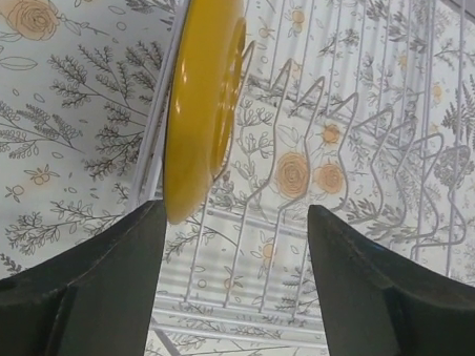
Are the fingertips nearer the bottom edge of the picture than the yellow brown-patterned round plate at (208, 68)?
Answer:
Yes.
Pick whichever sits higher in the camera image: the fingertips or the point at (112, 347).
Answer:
The fingertips.
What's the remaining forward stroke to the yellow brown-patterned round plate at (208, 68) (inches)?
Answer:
2.2 inches.
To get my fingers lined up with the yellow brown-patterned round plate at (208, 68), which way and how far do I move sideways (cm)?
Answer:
Left: 1.1 centimeters.
